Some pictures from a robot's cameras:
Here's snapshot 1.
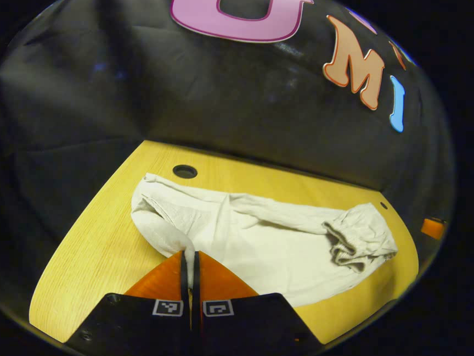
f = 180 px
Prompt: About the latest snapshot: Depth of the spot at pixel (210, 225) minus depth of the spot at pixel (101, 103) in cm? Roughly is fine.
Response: -5 centimeters

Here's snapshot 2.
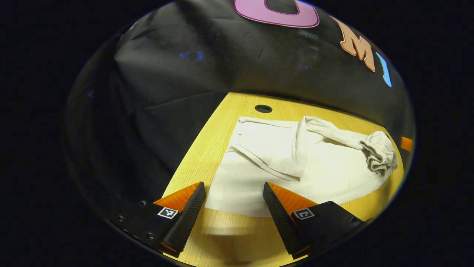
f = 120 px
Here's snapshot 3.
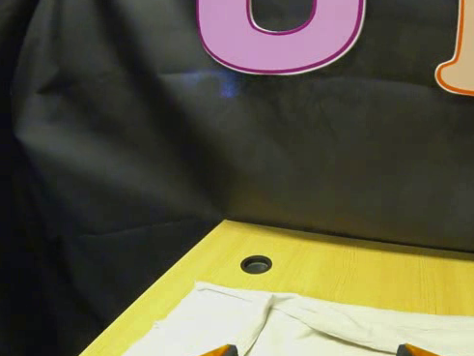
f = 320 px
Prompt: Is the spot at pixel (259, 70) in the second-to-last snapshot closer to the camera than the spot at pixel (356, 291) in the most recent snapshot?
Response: Yes

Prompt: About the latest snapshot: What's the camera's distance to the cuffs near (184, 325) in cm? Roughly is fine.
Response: 37 centimeters

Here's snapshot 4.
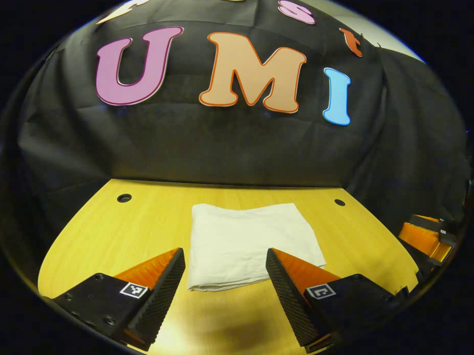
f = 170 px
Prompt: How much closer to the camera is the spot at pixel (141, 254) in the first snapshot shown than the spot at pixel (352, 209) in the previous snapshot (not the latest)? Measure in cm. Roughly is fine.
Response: 30 centimeters

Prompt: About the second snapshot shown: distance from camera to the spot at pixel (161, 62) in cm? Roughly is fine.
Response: 26 centimeters

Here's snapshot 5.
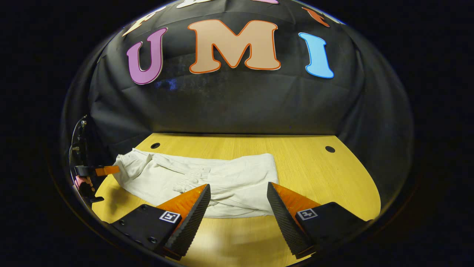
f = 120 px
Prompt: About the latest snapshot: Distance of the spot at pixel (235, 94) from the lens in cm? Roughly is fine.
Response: 44 centimeters

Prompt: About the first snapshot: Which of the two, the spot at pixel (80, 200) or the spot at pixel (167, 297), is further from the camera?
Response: The spot at pixel (80, 200)

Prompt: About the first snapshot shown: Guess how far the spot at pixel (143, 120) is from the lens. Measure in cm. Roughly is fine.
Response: 37 centimeters

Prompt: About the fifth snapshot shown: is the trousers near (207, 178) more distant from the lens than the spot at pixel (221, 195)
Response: Yes

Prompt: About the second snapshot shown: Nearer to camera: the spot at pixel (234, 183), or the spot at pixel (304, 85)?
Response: The spot at pixel (234, 183)

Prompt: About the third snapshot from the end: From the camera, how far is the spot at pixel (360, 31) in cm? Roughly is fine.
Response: 34 centimeters

